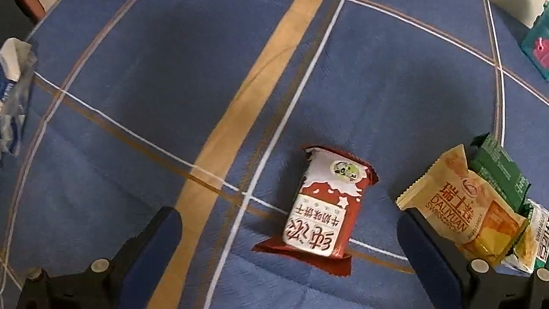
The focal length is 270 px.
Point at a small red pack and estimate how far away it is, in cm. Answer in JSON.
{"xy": [316, 235], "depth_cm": 14.7}
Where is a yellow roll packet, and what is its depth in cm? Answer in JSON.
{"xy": [456, 200], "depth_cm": 14.6}
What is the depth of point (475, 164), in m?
0.163
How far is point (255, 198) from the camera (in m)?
0.176
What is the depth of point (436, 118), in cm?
20.1
